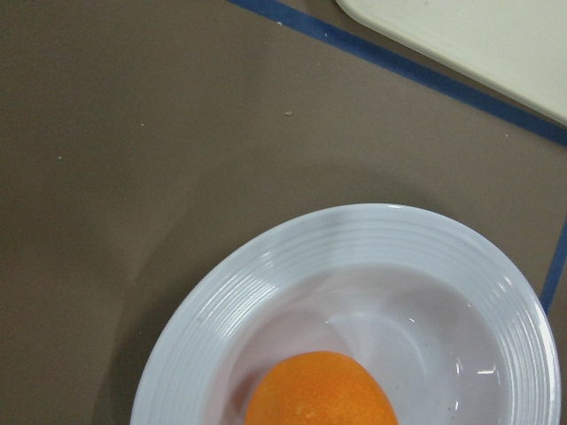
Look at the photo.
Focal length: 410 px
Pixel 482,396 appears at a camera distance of 9 inches.
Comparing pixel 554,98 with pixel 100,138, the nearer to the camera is pixel 100,138.
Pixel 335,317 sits 9 inches from the camera.
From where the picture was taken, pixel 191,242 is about 8 inches away.
